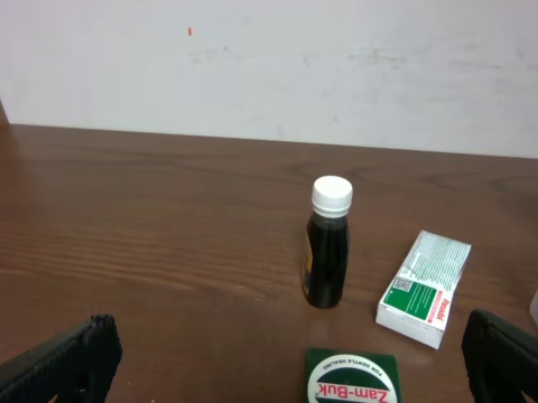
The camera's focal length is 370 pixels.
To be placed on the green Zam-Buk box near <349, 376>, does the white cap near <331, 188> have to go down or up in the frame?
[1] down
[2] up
1
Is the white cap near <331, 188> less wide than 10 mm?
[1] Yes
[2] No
2
